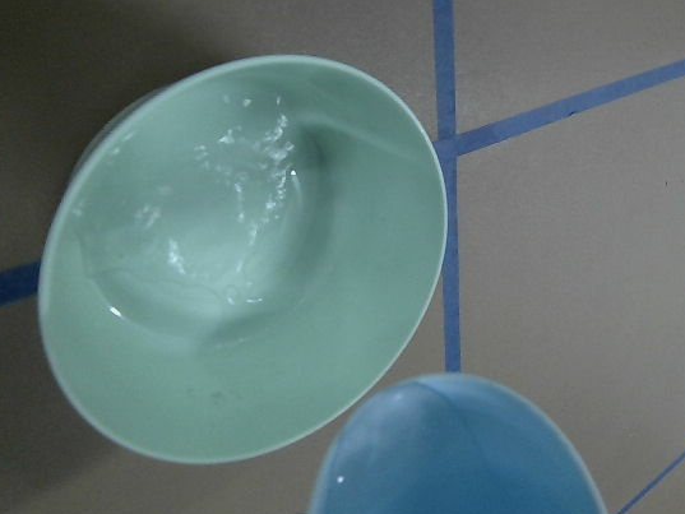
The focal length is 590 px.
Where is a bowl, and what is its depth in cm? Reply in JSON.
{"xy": [243, 254], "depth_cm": 19.5}
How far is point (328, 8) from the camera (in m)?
0.188
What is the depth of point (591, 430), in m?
0.422
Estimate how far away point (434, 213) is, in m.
0.190
